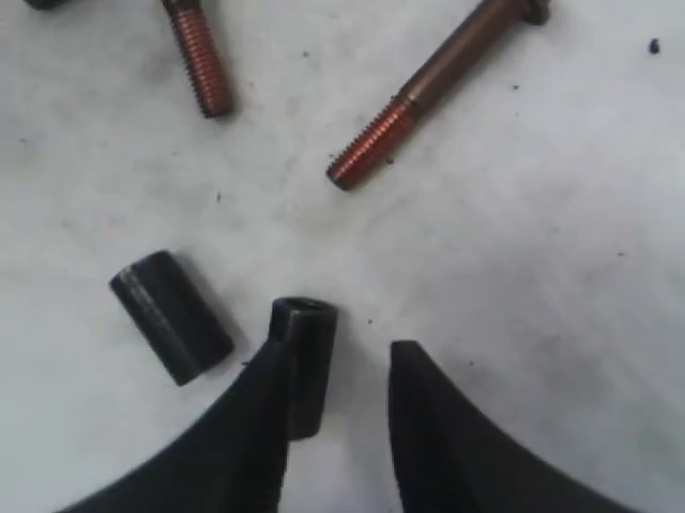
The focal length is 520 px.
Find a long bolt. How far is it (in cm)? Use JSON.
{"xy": [429, 90], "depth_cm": 13.5}
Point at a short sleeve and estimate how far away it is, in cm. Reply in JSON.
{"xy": [306, 346], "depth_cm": 13.6}
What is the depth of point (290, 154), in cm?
14.8
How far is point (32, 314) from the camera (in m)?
0.157
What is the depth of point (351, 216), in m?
0.147
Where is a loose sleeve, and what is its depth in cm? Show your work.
Location: (170, 315)
Endpoints: (136, 262), (209, 368)
Size in the image = sqrt((209 - 136)^2 + (368 - 262)^2) = 129 px
Real size ≈ 3.4 cm
Depth = focal length * real size / size in the image = 520 * 3.4 / 129 = 13.7 cm
